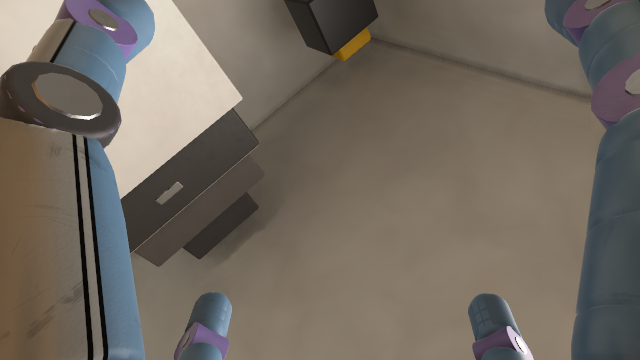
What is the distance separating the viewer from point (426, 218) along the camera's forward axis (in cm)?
164.2

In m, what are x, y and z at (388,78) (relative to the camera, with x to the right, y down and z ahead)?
(0.439, -0.650, 2.373)

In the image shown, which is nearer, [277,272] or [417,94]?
[277,272]

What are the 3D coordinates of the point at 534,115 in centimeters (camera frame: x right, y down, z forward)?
(100.8, -30.3, 174.1)

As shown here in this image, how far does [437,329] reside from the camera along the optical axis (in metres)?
1.346

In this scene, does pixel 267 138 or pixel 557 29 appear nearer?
pixel 557 29

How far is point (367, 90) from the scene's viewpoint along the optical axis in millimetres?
2387

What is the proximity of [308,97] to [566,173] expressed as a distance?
164.9cm

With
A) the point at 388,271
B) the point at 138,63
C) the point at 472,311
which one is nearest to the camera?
the point at 472,311

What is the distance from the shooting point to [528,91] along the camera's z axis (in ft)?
6.046

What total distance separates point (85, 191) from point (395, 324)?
1.497 m

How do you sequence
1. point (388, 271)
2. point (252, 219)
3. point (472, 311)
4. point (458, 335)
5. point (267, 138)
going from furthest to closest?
point (267, 138), point (252, 219), point (388, 271), point (458, 335), point (472, 311)

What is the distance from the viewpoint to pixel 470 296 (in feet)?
4.490

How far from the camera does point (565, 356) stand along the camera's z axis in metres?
1.148

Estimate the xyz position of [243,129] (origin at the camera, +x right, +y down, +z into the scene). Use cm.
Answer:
(-33.0, -21.8, 159.7)

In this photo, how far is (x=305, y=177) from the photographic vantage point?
212.6cm

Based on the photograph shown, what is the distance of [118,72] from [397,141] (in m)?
1.968

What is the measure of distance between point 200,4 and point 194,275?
151.8 cm

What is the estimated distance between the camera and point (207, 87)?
1378 mm

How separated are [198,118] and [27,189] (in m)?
1.435

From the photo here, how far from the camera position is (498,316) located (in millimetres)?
188

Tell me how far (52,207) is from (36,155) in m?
0.012

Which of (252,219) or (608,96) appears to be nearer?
(608,96)
